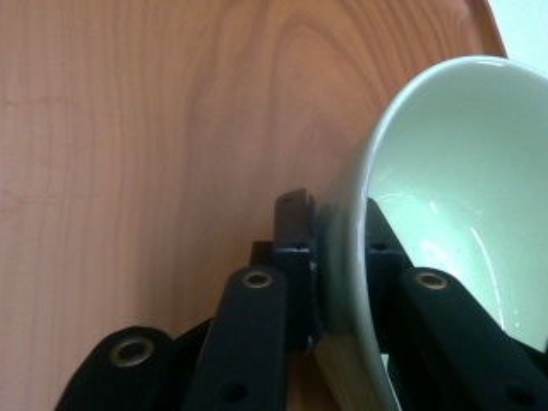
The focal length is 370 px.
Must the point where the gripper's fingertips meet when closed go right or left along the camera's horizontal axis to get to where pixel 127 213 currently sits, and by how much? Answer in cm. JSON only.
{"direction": "left", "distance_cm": 6.0}

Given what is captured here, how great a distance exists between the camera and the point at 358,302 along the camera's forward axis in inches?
2.76

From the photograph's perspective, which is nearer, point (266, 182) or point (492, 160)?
point (492, 160)

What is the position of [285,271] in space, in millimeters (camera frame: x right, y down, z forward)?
(2, 14, 80)

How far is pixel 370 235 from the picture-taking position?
7.9 centimetres

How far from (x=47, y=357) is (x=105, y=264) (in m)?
0.029

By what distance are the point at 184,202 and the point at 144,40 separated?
0.068m

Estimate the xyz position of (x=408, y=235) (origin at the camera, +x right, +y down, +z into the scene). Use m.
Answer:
(0.055, 0.012, 0.149)

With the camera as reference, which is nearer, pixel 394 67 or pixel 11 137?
pixel 11 137

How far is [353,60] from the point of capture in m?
0.188

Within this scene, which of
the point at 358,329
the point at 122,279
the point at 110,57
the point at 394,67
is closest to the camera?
the point at 358,329

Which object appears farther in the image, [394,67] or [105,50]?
[394,67]

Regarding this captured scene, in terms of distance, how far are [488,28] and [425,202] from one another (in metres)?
0.165

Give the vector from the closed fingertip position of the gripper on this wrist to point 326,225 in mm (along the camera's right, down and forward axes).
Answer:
(0, -2, -25)

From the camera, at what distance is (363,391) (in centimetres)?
7.3

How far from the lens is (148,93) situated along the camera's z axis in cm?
14.0

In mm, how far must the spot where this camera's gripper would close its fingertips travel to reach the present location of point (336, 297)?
37

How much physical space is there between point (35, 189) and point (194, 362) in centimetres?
8.3

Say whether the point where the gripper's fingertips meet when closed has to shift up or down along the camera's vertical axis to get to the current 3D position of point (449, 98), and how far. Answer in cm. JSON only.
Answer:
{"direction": "up", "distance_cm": 3.6}

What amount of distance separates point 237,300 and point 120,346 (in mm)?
20

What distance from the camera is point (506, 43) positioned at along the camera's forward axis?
26.0 cm

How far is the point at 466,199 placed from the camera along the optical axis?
142 millimetres

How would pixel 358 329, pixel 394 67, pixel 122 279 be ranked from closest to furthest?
pixel 358 329 → pixel 122 279 → pixel 394 67

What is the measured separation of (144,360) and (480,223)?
13.6 centimetres

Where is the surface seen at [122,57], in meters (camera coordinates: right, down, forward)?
(-0.056, -0.055, 0.140)

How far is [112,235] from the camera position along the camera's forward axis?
0.120 metres

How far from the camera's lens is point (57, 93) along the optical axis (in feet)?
0.417
